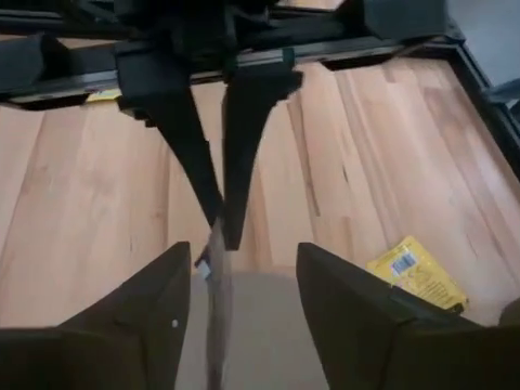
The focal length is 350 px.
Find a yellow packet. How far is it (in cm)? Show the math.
Pixel: (406, 267)
Endpoints: (387, 252), (466, 296)
Size in pixels = √((466 − 387)² + (296 − 252)²) = 90 px
True size ≈ 7.6 cm
Depth = focal length × true size ÷ size in pixels = 350 × 7.6 ÷ 90 = 29.6 cm
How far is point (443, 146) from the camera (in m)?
0.41
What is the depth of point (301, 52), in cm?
14.5
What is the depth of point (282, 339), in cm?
27.7
